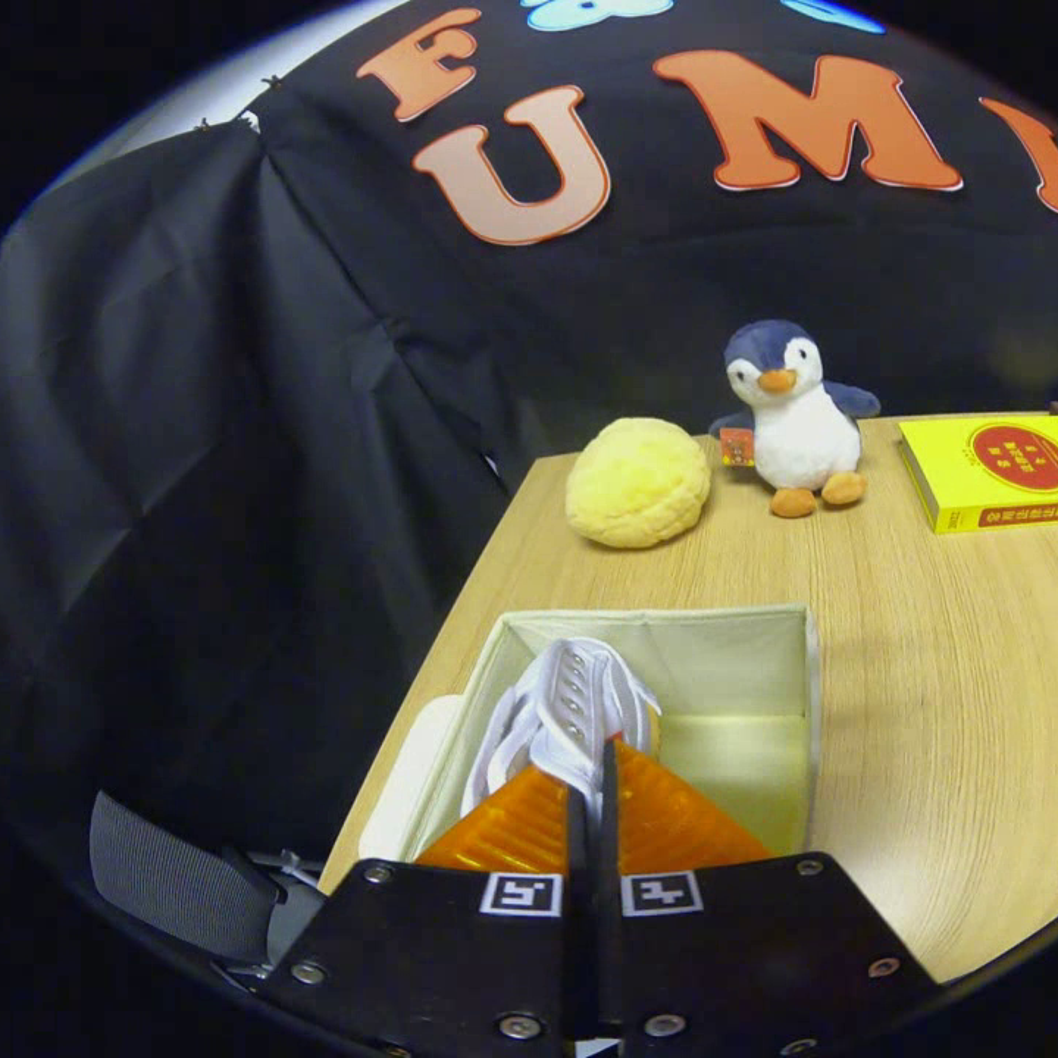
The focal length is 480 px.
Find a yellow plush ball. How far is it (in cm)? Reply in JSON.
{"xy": [637, 482], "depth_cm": 46.6}
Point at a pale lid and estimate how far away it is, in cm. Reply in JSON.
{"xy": [406, 778], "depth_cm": 36.5}
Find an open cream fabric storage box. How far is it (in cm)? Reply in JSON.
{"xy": [751, 660], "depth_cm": 26.5}
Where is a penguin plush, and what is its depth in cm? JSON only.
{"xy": [798, 420], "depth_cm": 43.9}
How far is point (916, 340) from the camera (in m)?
0.510
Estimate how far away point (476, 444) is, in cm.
98.7
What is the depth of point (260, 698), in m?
0.706
